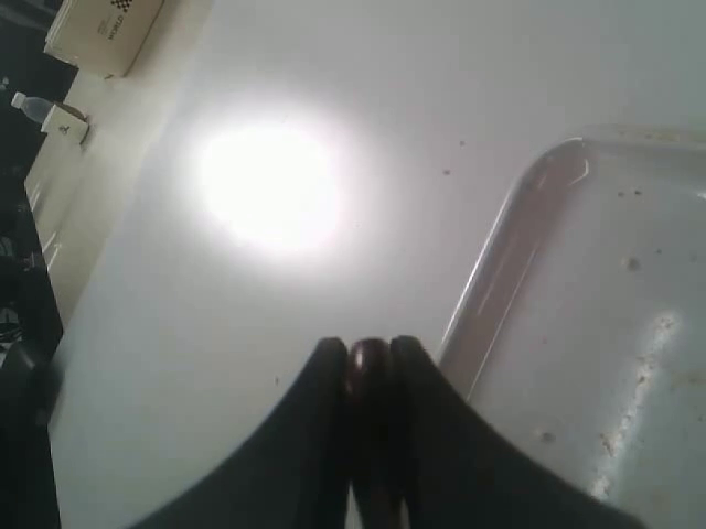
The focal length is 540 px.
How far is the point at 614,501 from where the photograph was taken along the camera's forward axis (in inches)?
7.07

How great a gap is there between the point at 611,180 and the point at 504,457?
0.180m

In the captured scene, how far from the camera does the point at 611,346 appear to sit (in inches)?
7.81

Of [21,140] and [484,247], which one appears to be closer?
[484,247]

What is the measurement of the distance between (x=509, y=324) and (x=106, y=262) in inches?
27.04

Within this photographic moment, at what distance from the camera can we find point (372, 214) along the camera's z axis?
340 mm

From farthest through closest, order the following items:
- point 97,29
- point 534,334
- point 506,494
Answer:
point 97,29, point 534,334, point 506,494

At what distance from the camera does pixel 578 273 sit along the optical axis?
21.8cm

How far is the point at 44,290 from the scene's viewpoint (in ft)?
3.428

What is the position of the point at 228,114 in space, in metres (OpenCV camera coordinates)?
(-0.138, -0.143, 0.613)

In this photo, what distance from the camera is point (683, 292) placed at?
187mm

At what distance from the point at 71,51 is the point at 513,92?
4.261 ft

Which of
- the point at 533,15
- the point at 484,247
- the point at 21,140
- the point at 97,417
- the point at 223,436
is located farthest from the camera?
the point at 21,140

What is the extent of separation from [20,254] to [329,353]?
125.2 centimetres

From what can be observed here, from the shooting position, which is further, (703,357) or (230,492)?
(703,357)

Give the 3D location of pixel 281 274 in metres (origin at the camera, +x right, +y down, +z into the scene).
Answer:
(-0.051, 0.025, 0.398)

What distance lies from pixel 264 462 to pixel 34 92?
259.7 cm

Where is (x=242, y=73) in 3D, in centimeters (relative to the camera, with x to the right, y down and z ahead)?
(-12.5, -19.3, 62.6)

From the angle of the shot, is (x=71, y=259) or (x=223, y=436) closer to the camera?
(x=223, y=436)

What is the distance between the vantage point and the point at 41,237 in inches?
51.79

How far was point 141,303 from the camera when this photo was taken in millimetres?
606

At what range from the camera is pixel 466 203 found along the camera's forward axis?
281mm

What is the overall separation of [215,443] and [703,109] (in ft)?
1.139
